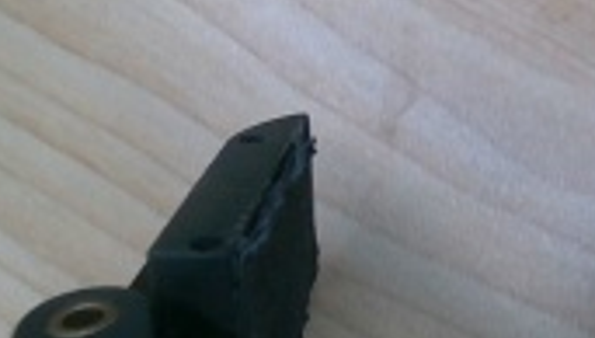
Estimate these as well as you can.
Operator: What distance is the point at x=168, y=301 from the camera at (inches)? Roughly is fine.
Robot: around 3 in
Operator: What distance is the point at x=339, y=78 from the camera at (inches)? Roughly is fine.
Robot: around 5 in
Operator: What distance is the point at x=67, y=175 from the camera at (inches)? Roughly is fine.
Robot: around 5 in
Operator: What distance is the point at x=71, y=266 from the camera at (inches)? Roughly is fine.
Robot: around 5 in
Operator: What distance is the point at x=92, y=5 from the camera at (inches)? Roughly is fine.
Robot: around 5 in
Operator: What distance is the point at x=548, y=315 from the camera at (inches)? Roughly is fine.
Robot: around 4 in
